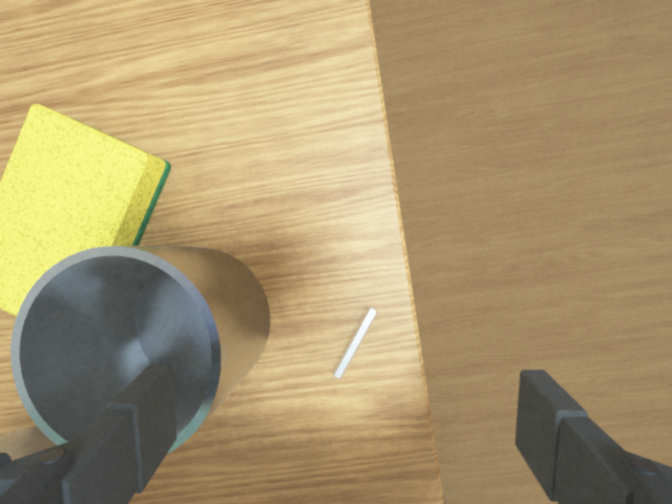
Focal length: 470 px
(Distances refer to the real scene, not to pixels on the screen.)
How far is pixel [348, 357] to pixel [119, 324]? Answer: about 4.6 inches
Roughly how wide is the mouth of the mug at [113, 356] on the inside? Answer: about 2.9 inches
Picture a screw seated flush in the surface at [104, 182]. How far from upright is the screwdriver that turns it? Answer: about 0°
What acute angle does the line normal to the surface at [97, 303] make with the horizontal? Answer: about 1°
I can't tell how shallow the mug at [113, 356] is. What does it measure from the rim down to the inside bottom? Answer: about 3.1 inches
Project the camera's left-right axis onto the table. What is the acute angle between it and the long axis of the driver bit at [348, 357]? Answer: about 62°
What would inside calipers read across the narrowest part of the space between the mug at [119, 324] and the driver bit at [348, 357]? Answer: about 1.5 inches
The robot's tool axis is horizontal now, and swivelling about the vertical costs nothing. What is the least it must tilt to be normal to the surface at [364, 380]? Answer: about 90°
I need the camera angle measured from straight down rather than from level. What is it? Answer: about 5°
